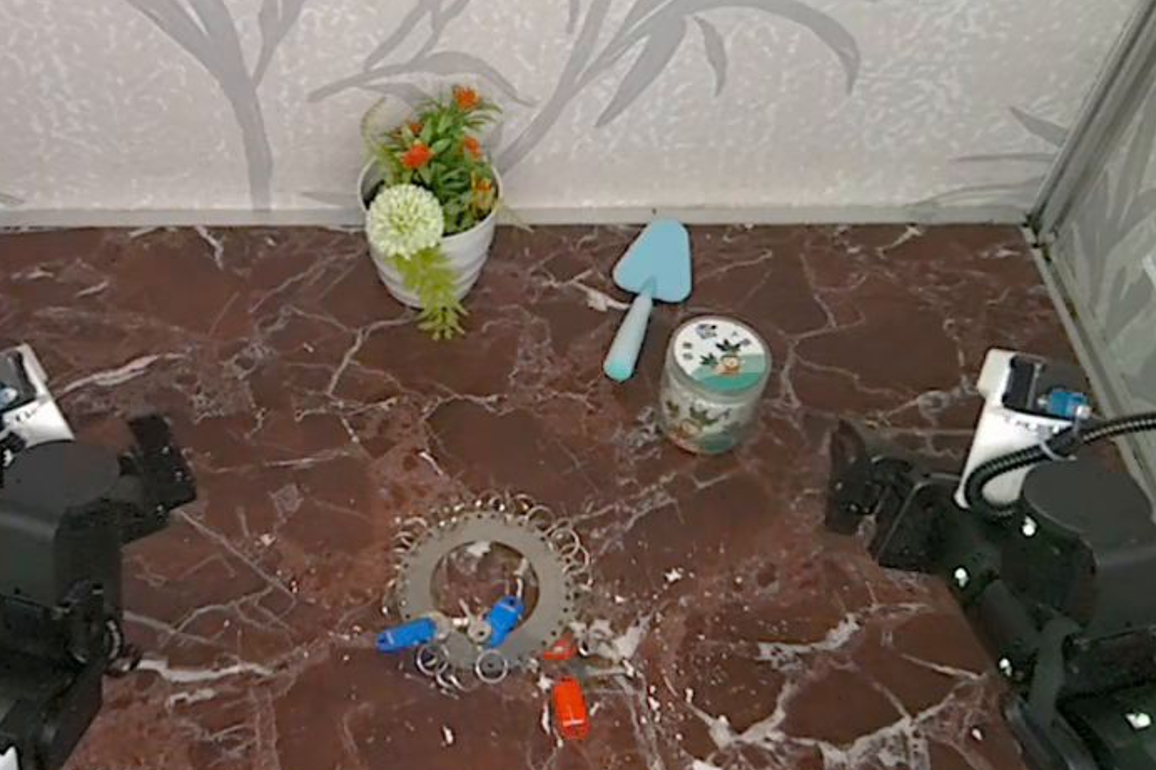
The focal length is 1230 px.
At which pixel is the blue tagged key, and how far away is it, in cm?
(503, 620), 95.8 cm
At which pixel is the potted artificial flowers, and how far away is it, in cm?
(428, 189), 105.1 cm
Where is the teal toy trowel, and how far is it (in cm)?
(659, 263), 119.4 cm
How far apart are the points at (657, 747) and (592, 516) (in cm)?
19.9
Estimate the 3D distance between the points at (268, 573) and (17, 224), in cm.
49.3
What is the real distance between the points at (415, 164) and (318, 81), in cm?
15.9
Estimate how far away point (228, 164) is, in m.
1.241
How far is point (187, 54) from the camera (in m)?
1.137
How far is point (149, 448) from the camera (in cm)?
76.1
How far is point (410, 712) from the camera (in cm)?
91.3
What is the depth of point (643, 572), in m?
0.991
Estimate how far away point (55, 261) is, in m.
1.212
